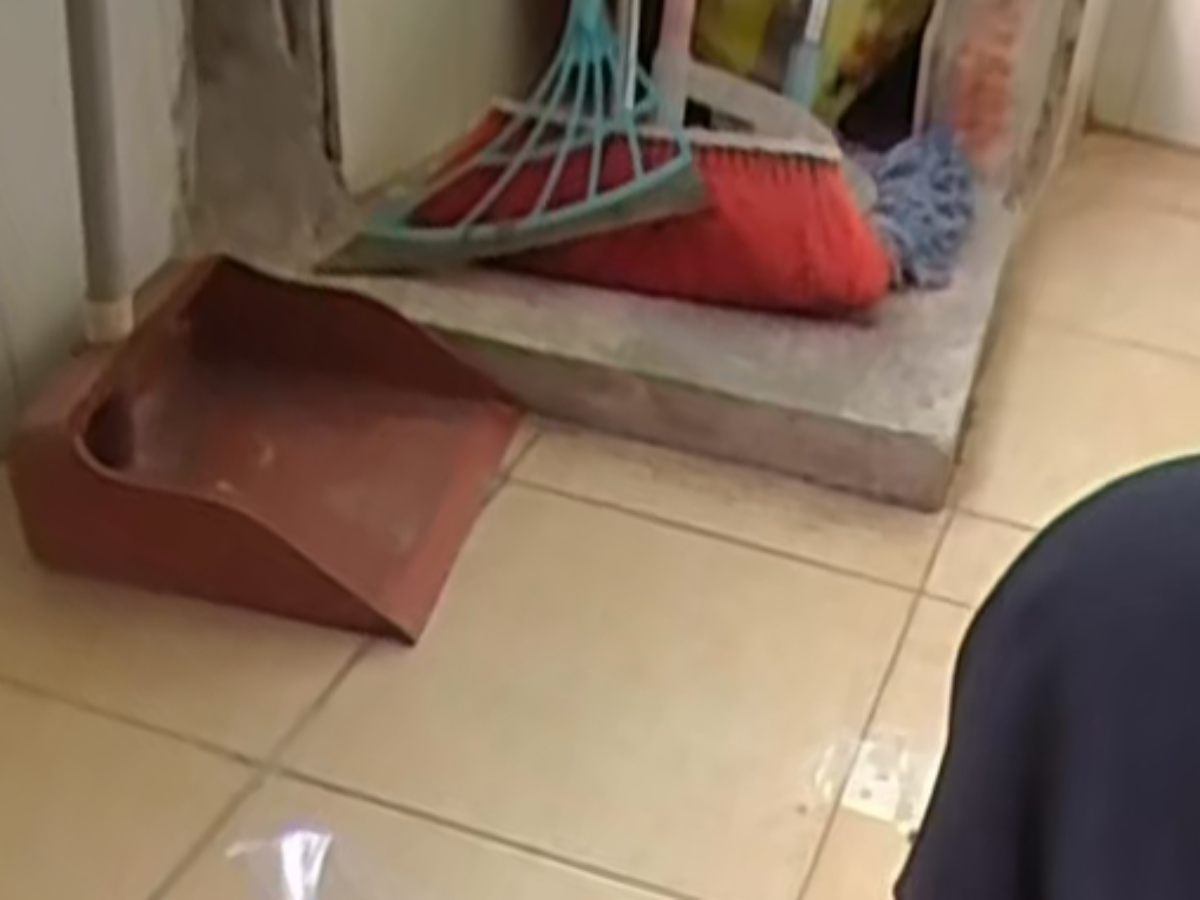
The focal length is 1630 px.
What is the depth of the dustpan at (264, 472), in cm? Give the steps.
Edges: (39, 394), (480, 511)
Actual size ≈ 30.0 cm
Size in the image = √((480 - 39)² + (511 - 394)²) = 456 px
Distance = focal length · actual size / size in the image = 1630 · 30.0 / 456 = 107.2 cm
